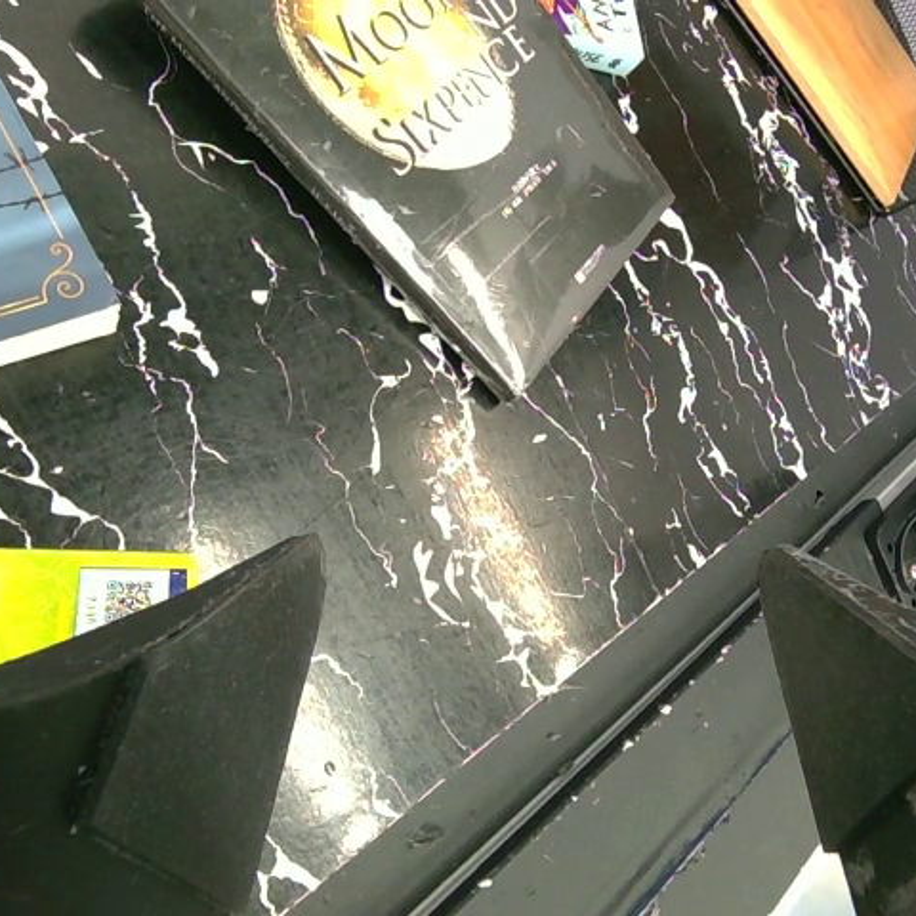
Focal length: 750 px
Relative to the gripper, the black book at (449, 128) is on the left.
In the pointing direction, the distance still to close between the jaws and the black book at (449, 128) is 0.220 meters.
With respect to the fingers, the pale blue book at (29, 291) is located on the left.
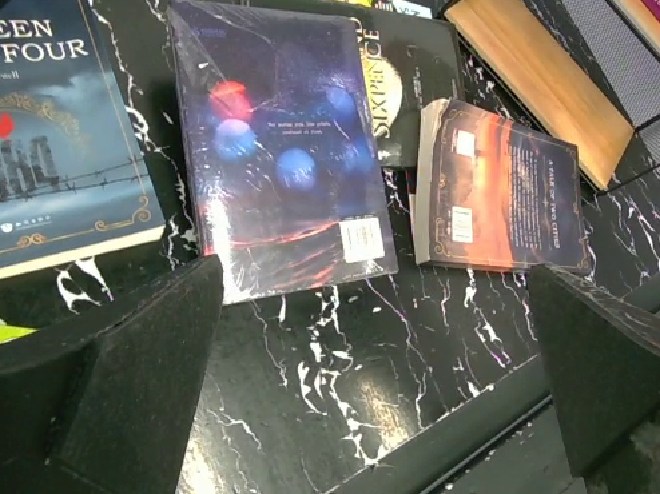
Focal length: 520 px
Relative to the gripper, the black cover at (286, 182) is on the left.
In the pointing direction, the distance still to close between the jaws and the black cover at (286, 182) is 0.176 meters.
